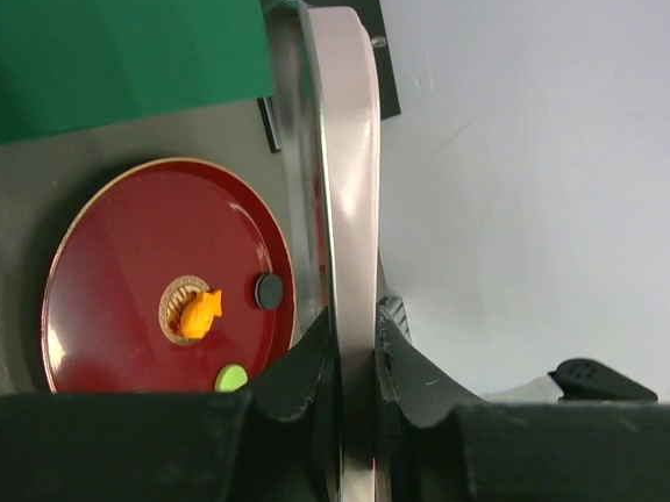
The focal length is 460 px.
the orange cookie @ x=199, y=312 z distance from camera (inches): 18.1
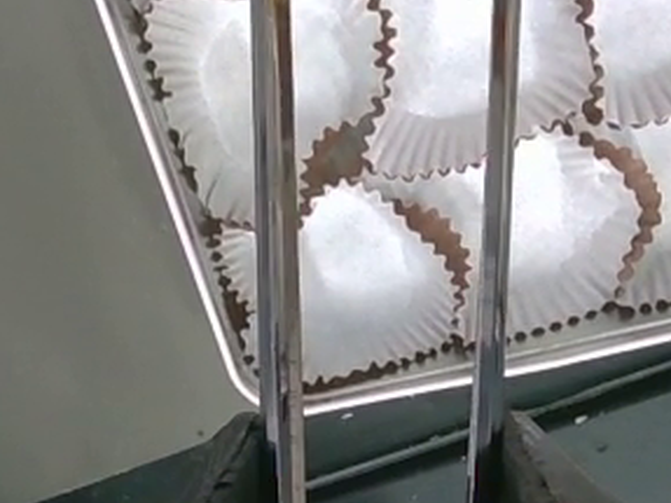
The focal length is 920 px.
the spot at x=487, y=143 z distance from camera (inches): 10.6
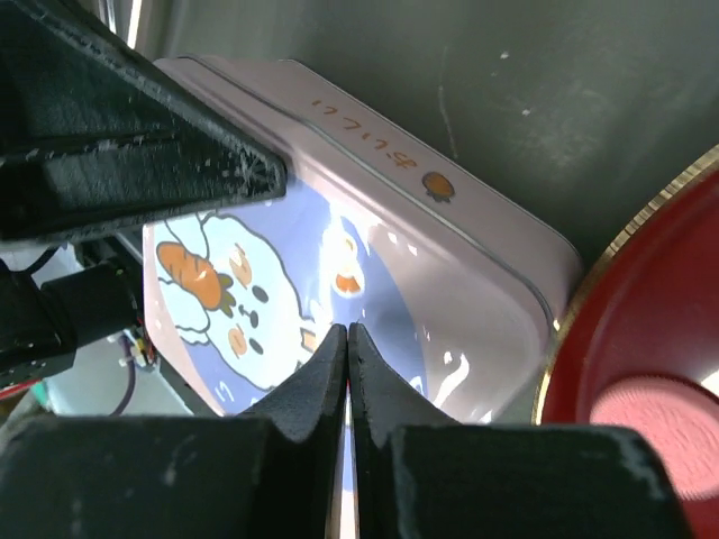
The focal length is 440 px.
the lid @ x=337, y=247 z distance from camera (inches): 5.8
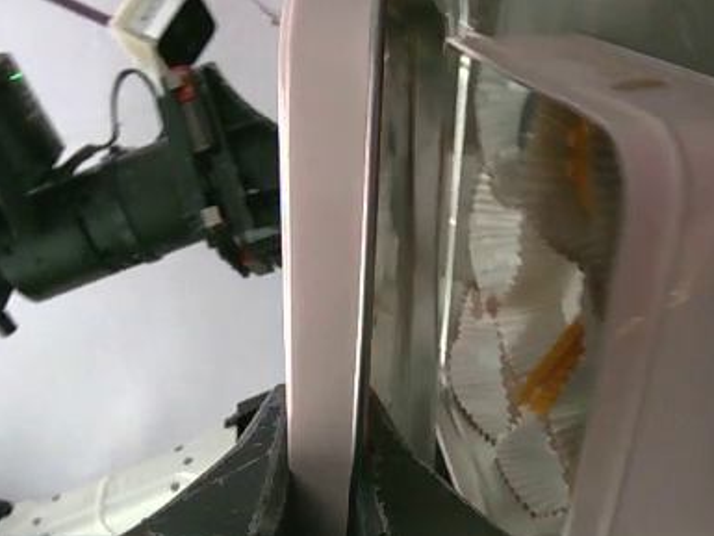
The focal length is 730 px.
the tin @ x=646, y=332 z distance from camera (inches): 6.9
